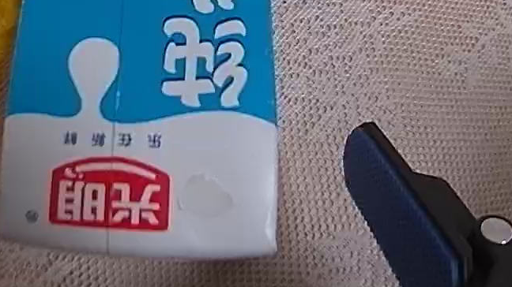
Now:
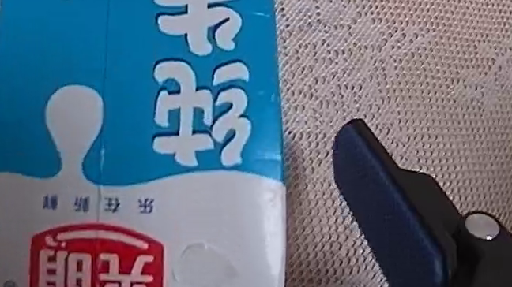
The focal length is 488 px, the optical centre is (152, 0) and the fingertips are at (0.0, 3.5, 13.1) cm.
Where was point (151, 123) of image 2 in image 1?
[161, 70]
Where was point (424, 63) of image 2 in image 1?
[410, 39]
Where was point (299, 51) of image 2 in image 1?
[294, 25]
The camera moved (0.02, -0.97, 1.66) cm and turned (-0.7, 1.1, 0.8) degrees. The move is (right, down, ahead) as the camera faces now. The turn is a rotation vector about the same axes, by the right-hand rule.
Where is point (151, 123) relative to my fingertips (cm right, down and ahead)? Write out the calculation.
Match in image 1: (161, 70)
Lens distortion: small
Without the rotation = (161, 70) rotated by (0.7, -1.1, -0.8) degrees = (153, 64)
Disparity in y = 64 − 123 = -59 px
Pixels from centre = 64 − 0 = 64 px
Depth = (focal length × move down − pixels from centre × move ahead) / disparity = (488 × (-0.97) − 64 × 1.66) / (-59) = (-473.36 − 106.24) / (-59) = -579.6 / (-59) = 9.8 cm
Right of the camera = (x − centre x) × depth / focal length = (151 − 152) × 9.8 / 488 = 0.0 cm
Down from the camera = (y − centre y) × depth / focal length = (123 − 0) × 9.8 / 488 = 2.5 cm
Offset = (right, down, depth) − fingertips = (0.0, 2.5, 9.8) − (0.0, 3.5, 13.1) = (0.0, -1.0, -3.3) cm
Between the fingers? maybe
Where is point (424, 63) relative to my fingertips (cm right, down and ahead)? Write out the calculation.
Match in image 1: (410, 39)
Lens distortion: too large to triangulate
Depth by eye ≈ 13.7 cm
Right of the camera ≈ 8.7 cm
Down from the camera ≈ 2.0 cm
Offset = (right, down, depth) − fingertips = (8.7, 2.0, 13.7) − (0.0, 3.5, 13.1) = (8.7, -1.5, 0.6) cm
Between the fingers? no
